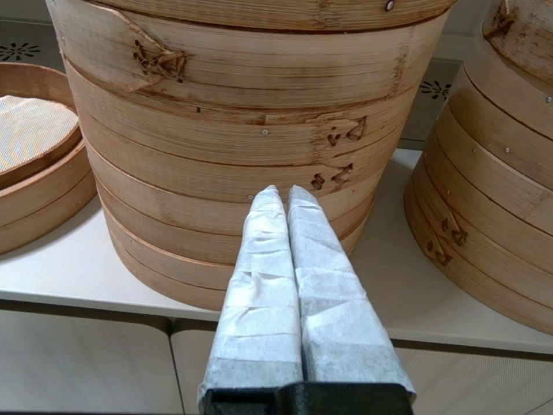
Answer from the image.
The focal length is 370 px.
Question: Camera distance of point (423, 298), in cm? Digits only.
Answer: 30.4

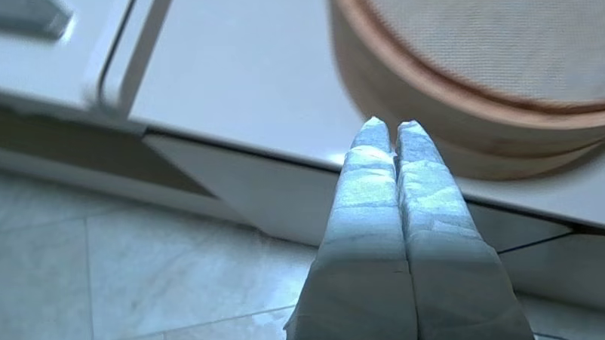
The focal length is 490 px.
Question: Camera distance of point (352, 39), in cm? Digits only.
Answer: 29.3

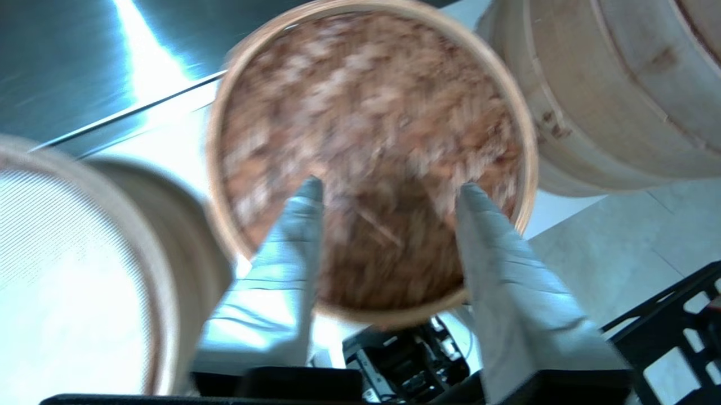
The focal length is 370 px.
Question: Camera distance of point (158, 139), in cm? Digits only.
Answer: 37.4

